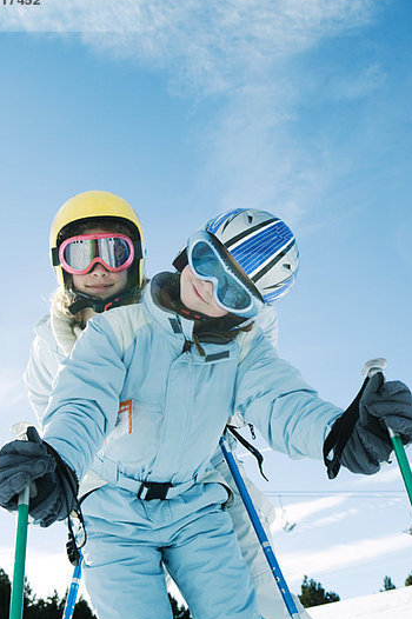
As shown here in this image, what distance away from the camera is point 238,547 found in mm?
3291

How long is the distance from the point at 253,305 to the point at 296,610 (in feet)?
6.97

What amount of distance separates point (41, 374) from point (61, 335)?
59 centimetres

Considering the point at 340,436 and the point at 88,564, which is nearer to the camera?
the point at 340,436

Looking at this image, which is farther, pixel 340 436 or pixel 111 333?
pixel 111 333

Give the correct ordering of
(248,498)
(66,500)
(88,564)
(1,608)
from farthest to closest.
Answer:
(1,608), (248,498), (88,564), (66,500)

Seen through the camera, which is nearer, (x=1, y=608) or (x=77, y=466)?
(x=77, y=466)

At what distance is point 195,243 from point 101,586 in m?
1.66

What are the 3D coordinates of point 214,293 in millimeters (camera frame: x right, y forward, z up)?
(42, 3189, 77)

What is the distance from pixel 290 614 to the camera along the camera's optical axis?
418cm

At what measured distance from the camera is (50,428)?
2.44 meters

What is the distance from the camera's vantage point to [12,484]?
1.93 metres

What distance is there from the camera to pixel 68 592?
13.9ft

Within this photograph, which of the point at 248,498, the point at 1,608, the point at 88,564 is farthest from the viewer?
the point at 1,608

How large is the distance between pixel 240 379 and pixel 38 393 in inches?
71.4

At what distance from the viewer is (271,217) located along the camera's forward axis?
4.02 meters

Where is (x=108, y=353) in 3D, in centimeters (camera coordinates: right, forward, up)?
(-45, 305, -20)

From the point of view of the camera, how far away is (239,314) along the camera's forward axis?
10.6ft

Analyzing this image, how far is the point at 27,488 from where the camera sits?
1.97 m

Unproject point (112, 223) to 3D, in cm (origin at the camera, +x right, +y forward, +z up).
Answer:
(-70, 495, 65)

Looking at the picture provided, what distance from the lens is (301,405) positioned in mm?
2924

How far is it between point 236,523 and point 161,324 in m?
1.85

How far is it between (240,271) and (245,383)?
1.82 feet
